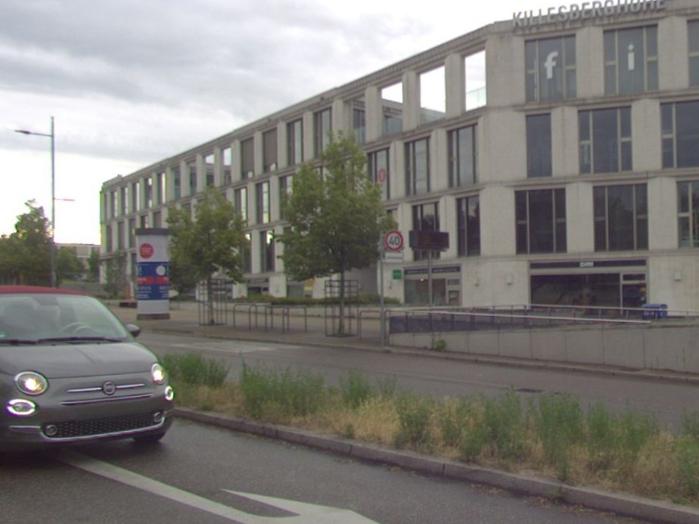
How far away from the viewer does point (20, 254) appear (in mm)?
47846

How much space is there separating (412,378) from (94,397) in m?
8.98

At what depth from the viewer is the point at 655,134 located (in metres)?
36.4

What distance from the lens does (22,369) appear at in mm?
6855

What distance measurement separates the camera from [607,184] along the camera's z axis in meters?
37.4

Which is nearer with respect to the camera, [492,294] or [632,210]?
[632,210]

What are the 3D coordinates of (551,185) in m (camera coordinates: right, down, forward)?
(10.60, -3.92, 38.63)

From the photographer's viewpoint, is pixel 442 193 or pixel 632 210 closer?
pixel 632 210

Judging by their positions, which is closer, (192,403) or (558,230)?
(192,403)

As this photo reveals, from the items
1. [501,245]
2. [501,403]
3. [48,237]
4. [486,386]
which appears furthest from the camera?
[48,237]

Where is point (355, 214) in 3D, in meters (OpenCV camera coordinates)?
(0.24, -1.53, 25.01)

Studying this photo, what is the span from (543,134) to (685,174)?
927 cm

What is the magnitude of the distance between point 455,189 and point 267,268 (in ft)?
81.7

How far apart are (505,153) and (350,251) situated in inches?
699

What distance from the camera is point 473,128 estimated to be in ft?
138

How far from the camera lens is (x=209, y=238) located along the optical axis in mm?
30999

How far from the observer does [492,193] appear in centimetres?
4001

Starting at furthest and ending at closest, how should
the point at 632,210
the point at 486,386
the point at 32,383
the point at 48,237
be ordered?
the point at 48,237 → the point at 632,210 → the point at 486,386 → the point at 32,383

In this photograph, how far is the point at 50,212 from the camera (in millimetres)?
42354

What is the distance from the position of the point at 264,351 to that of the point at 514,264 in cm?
2049

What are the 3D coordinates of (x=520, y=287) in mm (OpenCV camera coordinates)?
(9054, 1312, 39150)

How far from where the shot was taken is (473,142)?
4200 centimetres

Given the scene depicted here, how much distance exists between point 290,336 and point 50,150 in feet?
71.8
